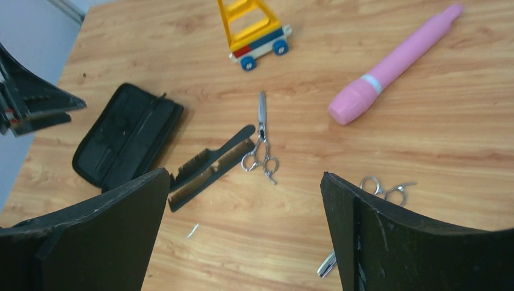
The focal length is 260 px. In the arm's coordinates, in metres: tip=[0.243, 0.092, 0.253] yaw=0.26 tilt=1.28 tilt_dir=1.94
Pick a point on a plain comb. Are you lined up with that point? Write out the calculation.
Plain comb: pixel (211, 163)
Where the gripper would land if lowered vertically: (313, 218)
Error right in the picture ≈ -0.165 m
Error up in the picture ≈ 0.099 m
Picture right, in the arm's axes = (cos(yaw), sin(yaw)) = (cos(0.26), sin(0.26)) = (0.966, 0.257)
Picture up, in the arm's axes = (-sin(yaw), cos(yaw)) = (-0.257, 0.966)
Move = error right · picture right + error up · picture up = -0.165 · (0.966, 0.257) + 0.099 · (-0.257, 0.966) = (-0.185, 0.053) m
New position = tip + move = (0.243, 0.092) + (-0.185, 0.053) = (0.058, 0.145) m
Distance to move = √((-0.185)² + 0.053²) = 0.192 m
Lined up (within 0.02 m)? 0.192 ≥ 0.02, so no
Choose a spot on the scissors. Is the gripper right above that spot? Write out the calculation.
Scissors: pixel (263, 139)
Where the gripper would land if lowered vertically: (313, 218)
Error right in the picture ≈ -0.069 m
Error up in the picture ≈ 0.128 m
Picture right, in the arm's axes = (cos(yaw), sin(yaw)) = (cos(0.26), sin(0.26)) = (0.966, 0.257)
Picture up, in the arm's axes = (-sin(yaw), cos(yaw)) = (-0.257, 0.966)
Move = error right · picture right + error up · picture up = -0.069 · (0.966, 0.257) + 0.128 · (-0.257, 0.966) = (-0.100, 0.106) m
New position = tip + move = (0.243, 0.092) + (-0.100, 0.106) = (0.143, 0.198) m
Distance to move = √((-0.100)² + 0.106²) = 0.146 m
Lined up (within 0.02 m)? 0.146 ≥ 0.02, so no
